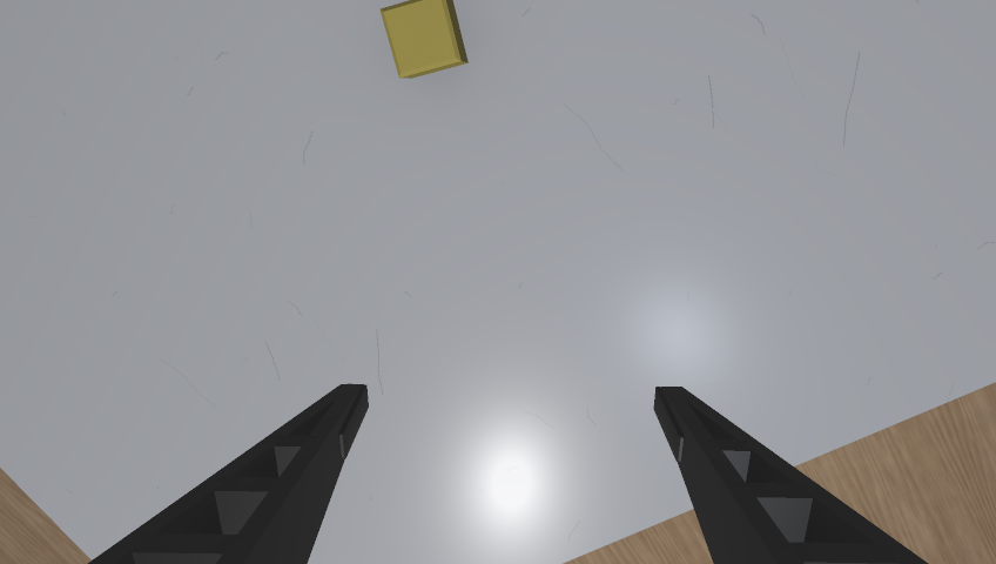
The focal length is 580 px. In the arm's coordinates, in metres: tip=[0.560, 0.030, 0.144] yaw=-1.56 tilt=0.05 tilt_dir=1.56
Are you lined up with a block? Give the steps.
Block: pixel (424, 37)
Going straight down, the gripper lands at: (528, 229)
Gap right in the image ≈ -0.034 m
Gap up in the image ≈ 0.069 m
Image right, in the arm's axes = (cos(yaw), sin(yaw)) = (cos(-1.56), sin(-1.56)) = (0.011, -1.000)
Image up, in the arm's axes = (-sin(yaw), cos(yaw)) = (1.000, 0.011)
Move = gap right · image right + gap up · image up = -0.034 · (0.011, -1.000) + 0.069 · (1.000, 0.011) = (0.069, 0.035) m
Goal = tip + move = (0.560, 0.030) + (0.069, 0.035) = (0.629, 0.065) m
Length of the move = √(0.069² + 0.035²) = 0.077 m
Lined up (within 0.02 m)? 0.077 ≥ 0.02, so no
